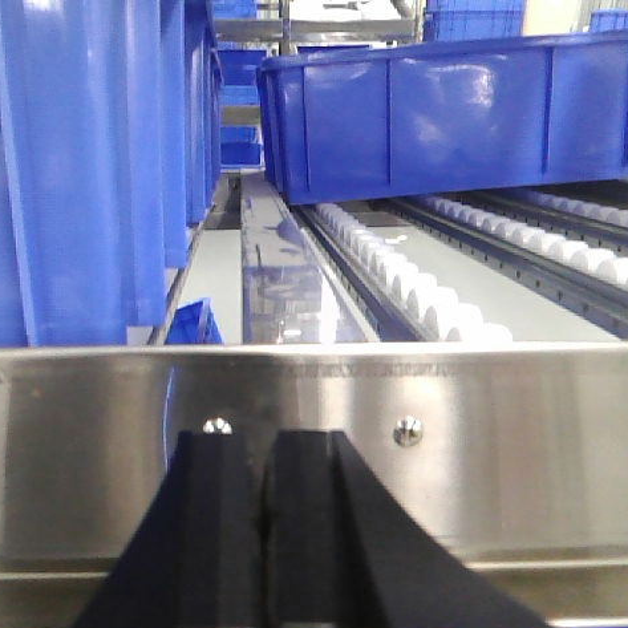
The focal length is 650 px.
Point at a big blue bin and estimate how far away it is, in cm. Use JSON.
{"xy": [483, 113], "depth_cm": 76.9}
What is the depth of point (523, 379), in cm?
19.8
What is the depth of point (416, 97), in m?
0.759
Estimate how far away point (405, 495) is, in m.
0.212
